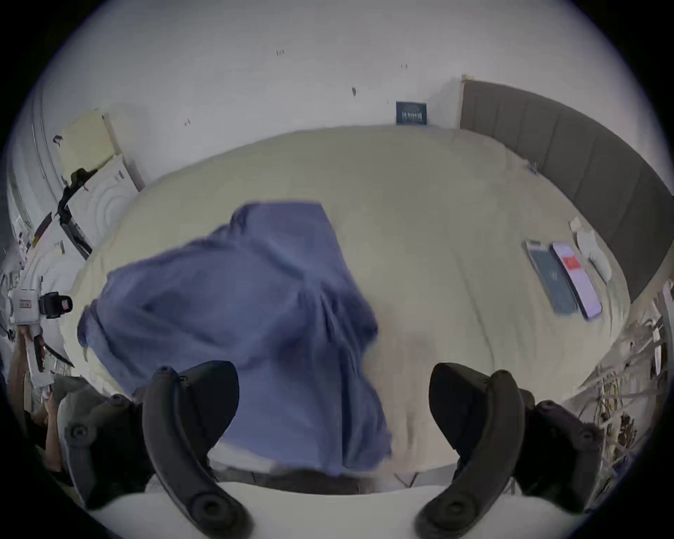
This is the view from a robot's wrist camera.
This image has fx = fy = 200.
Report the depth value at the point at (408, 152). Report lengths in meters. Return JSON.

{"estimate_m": 0.559}

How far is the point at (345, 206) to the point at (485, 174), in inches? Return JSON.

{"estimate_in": 17.0}

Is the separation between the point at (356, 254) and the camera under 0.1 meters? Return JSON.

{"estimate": false}

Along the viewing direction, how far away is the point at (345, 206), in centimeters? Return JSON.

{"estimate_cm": 36.3}

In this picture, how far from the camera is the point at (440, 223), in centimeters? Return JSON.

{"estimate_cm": 31.1}

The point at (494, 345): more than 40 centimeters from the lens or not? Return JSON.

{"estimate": false}

